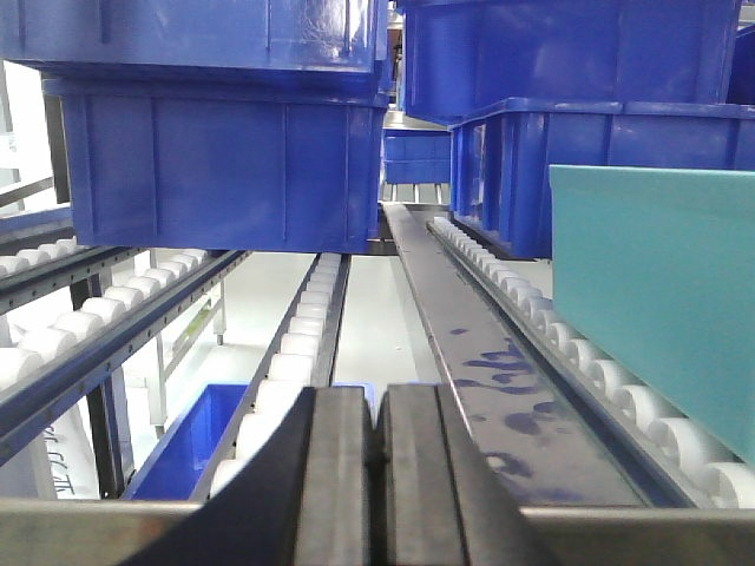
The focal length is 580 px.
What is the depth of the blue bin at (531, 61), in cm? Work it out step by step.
Actual size ≈ 44.4 cm
Edge pixels: (405, 61), (730, 61)
Apparent size = 730 − 405 = 325 px
Distance from the camera = focal length × actual size ÷ apparent size = 580 × 44.4 ÷ 325 = 79.2 cm
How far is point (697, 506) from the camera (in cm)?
21.5
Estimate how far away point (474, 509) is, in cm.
7.5
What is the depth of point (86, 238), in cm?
62.4
